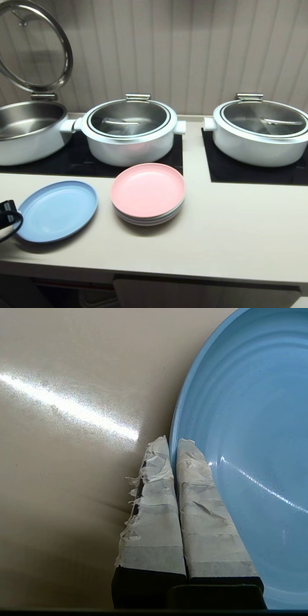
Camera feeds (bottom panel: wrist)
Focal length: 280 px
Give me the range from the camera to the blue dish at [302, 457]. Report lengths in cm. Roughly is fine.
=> 17
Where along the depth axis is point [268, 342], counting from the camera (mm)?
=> 164
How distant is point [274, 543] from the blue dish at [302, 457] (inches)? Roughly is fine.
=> 2
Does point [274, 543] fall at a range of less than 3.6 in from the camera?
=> no
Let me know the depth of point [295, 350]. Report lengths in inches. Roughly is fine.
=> 7
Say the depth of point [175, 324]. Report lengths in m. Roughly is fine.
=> 0.16
